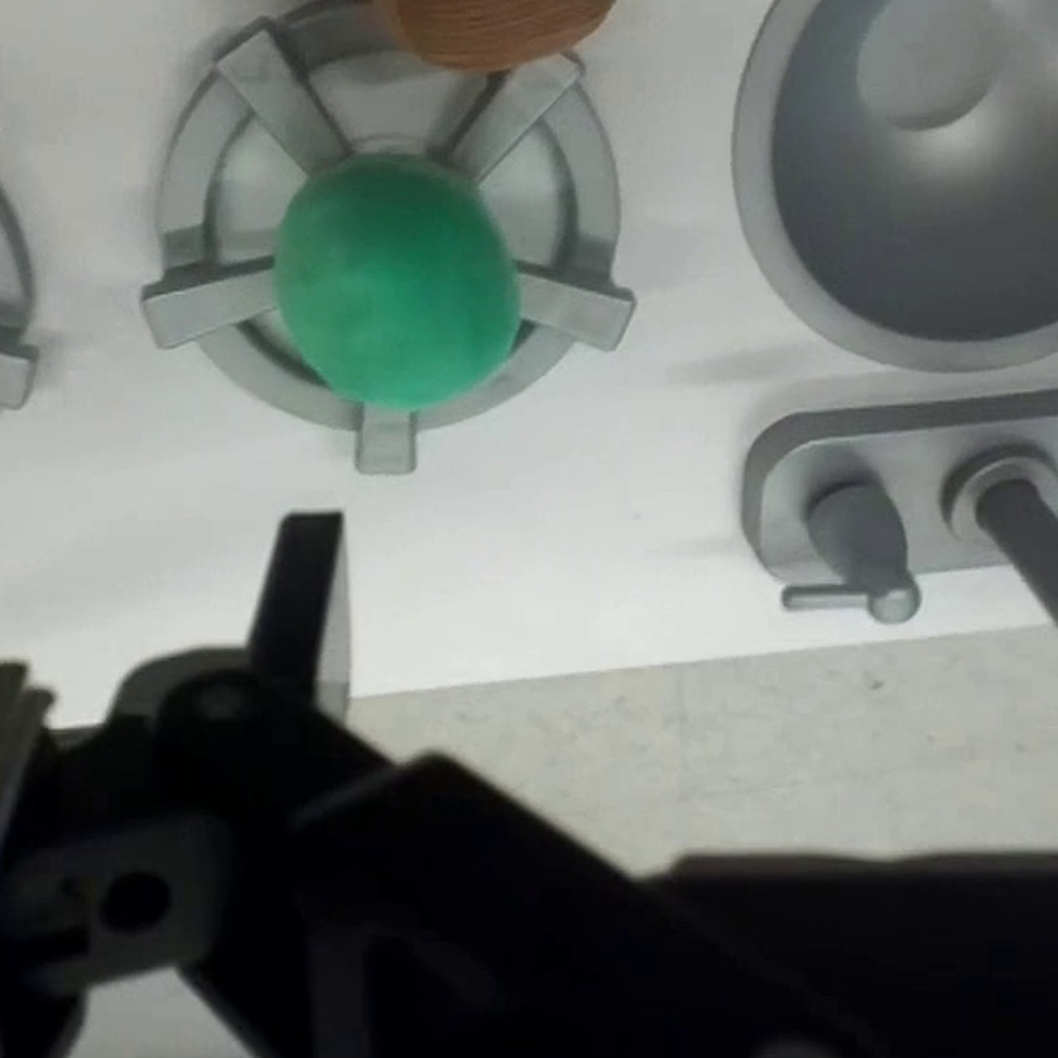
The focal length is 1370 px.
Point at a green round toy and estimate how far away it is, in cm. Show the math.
Position in the image: (393, 263)
Opposite edges: (335, 165), (451, 397)
Apparent size = √((451 − 335)² + (397 − 165)²) = 259 px
True size ≈ 6.0 cm
Depth = focal length × true size / apparent size = 1370 × 6.0 / 259 = 31.7 cm
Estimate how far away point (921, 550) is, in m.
0.421
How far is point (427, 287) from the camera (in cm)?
31.2
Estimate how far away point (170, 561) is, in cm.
43.4
